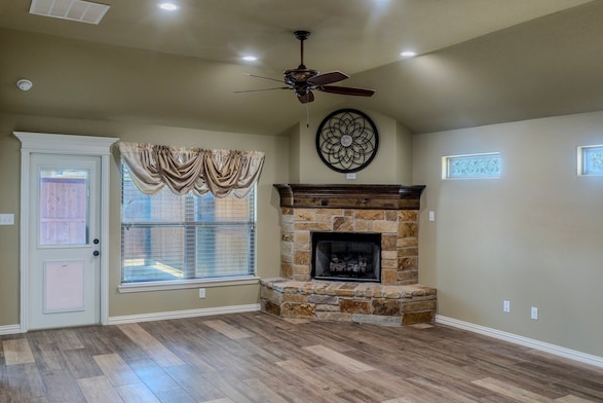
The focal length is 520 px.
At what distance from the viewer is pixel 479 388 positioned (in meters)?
4.07

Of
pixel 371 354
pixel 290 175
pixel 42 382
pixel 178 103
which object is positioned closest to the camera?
pixel 42 382

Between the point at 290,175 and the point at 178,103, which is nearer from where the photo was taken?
the point at 178,103

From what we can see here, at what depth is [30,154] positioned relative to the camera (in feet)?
18.3

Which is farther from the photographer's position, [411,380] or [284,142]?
[284,142]

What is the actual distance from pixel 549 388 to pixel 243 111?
14.1 feet

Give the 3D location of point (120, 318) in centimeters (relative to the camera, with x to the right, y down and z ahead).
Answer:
(-211, 136, 607)

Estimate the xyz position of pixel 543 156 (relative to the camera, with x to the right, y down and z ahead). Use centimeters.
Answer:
(242, -45, 515)

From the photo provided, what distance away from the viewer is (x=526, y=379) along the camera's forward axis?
4.27 metres

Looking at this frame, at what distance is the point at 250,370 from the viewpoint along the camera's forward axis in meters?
4.47

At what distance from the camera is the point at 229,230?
269 inches

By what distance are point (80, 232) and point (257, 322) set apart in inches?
89.7

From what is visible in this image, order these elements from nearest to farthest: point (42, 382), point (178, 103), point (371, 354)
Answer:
1. point (42, 382)
2. point (371, 354)
3. point (178, 103)

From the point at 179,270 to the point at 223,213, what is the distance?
3.01 ft

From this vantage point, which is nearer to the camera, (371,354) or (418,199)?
(371,354)

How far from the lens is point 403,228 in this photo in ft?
21.1

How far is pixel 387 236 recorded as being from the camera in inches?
252

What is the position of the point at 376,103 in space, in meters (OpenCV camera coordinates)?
(0.90, -1.18, 6.23)

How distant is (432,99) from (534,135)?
1109mm

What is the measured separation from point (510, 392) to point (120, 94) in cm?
462

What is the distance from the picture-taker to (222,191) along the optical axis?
6.58 m

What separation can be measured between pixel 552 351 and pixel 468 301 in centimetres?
109

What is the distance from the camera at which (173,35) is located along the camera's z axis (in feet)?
13.9
